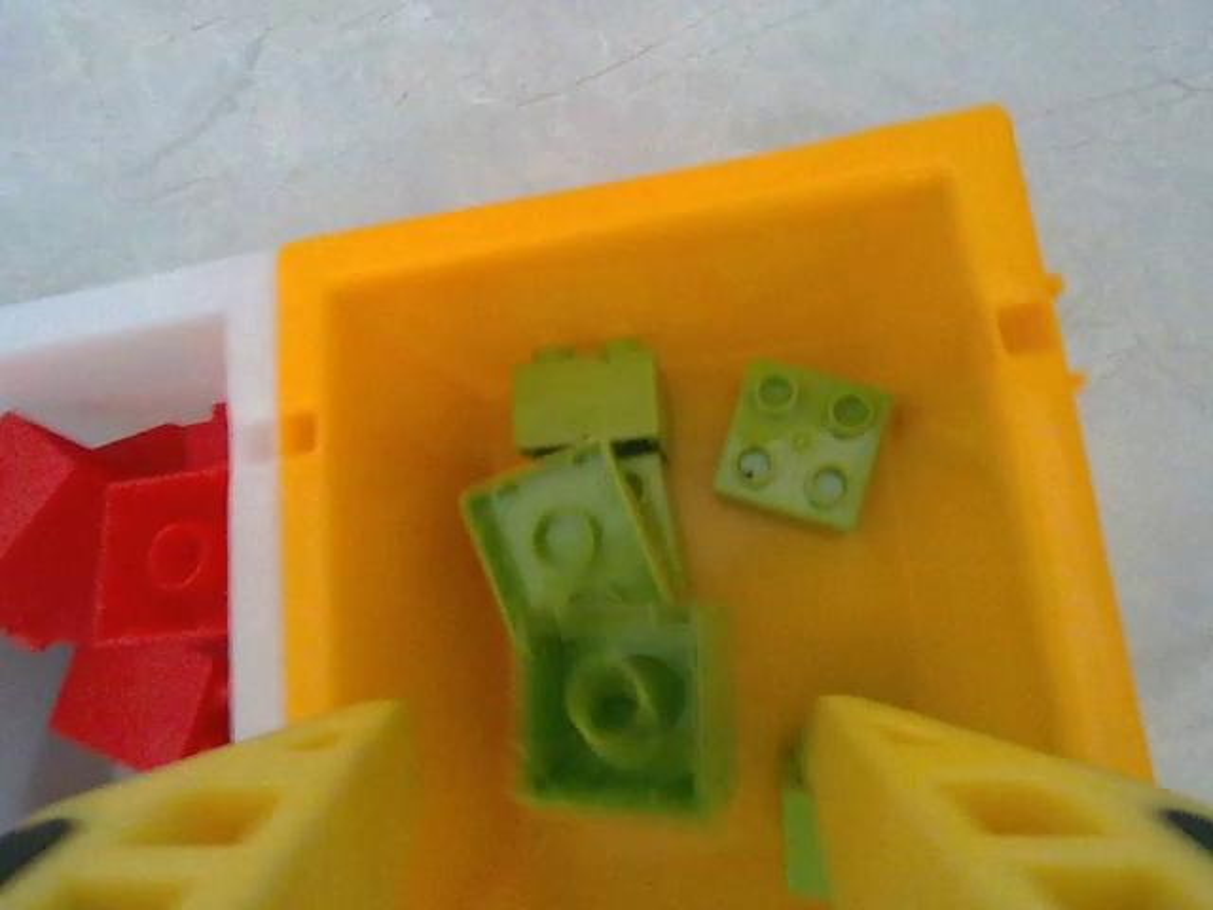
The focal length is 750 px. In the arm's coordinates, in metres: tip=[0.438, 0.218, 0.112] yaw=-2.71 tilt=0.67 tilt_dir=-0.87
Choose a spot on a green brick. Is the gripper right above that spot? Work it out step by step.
Green brick: at (626, 698)
Going straight down, the gripper lands at: (662, 690)
Gap right in the picture ≈ -0.008 m
Gap up in the picture ≈ -0.002 m
Picture right, in the arm's axes = (cos(yaw), sin(yaw)) = (cos(-2.71), sin(-2.71)) = (-0.908, -0.418)
Picture up, in the arm's axes = (-sin(yaw), cos(yaw)) = (0.418, -0.908)
Move = gap right · picture right + gap up · picture up = -0.008 · (-0.908, -0.418) + (-0.002) · (0.418, -0.908) = (0.006, 0.005) m
Target = tip + move = (0.438, 0.218) + (0.006, 0.005) = (0.444, 0.223) m
Length of the move = √(0.006² + 0.005²) = 0.008 m
Lined up (within 0.02 m)? 0.008 < 0.02, so yes
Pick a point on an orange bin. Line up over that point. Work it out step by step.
Orange bin: at (958, 626)
Going straight down, the gripper lands at: (662, 690)
Gap right in the picture ≈ 0.055 m
Gap up in the picture ≈ 0.011 m
Picture right, in the arm's axes = (cos(yaw), sin(yaw)) = (cos(-2.71), sin(-2.71)) = (-0.908, -0.418)
Picture up, in the arm's axes = (-sin(yaw), cos(yaw)) = (0.418, -0.908)
Move = gap right · picture right + gap up · picture up = 0.055 · (-0.908, -0.418) + 0.011 · (0.418, -0.908) = (-0.045, -0.033) m
Target = tip + move = (0.438, 0.218) + (-0.045, -0.033) = (0.393, 0.185) m
Length of the move = √((-0.045)² + (-0.033)²) = 0.056 m
Lined up already (within 0.02 m)? 0.056 ≥ 0.02, so no
